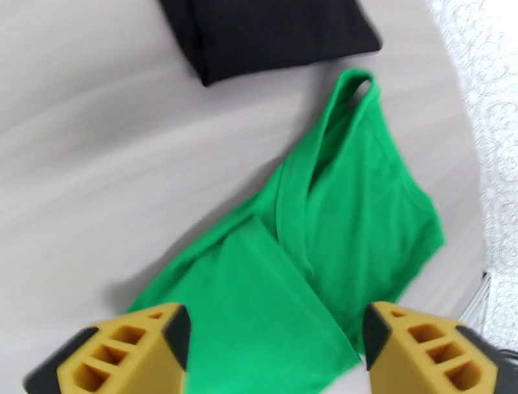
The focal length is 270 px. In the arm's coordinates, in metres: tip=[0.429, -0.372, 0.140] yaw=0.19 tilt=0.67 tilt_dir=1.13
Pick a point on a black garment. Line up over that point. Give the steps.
Black garment: pixel (229, 39)
Spot straight below the gripper: (201, 262)
Offset right in the image ~ 0.006 m
Offset up in the image ~ 0.169 m
Image right, in the arm's axes = (cos(yaw), sin(yaw)) = (cos(0.19), sin(0.19)) = (0.982, 0.189)
Image up, in the arm's axes = (-sin(yaw), cos(yaw)) = (-0.189, 0.982)
Move = offset right * image right + offset up * image up = 0.006 * (0.982, 0.189) + 0.169 * (-0.189, 0.982) = (-0.026, 0.167) m
Goal = tip + move = (0.429, -0.372) + (-0.026, 0.167) = (0.403, -0.205) m
Distance to move = sqrt((-0.026)**2 + 0.167**2) = 0.169 m
Lined up already (within 0.02 m)? 0.169 >= 0.02, so no
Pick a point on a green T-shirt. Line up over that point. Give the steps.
Green T-shirt: pixel (276, 286)
Spot straight below the gripper: (201, 262)
Offset right in the image ~ 0.064 m
Offset up in the image ~ -0.027 m
Image right, in the arm's axes = (cos(yaw), sin(yaw)) = (cos(0.19), sin(0.19)) = (0.982, 0.189)
Image up, in the arm's axes = (-sin(yaw), cos(yaw)) = (-0.189, 0.982)
Move = offset right * image right + offset up * image up = 0.064 * (0.982, 0.189) + (-0.027) * (-0.189, 0.982) = (0.068, -0.014) m
Goal = tip + move = (0.429, -0.372) + (0.068, -0.014) = (0.497, -0.386) m
Distance to move = sqrt(0.068**2 + (-0.014)**2) = 0.069 m
Lined up already (within 0.02 m)? 0.069 >= 0.02, so no
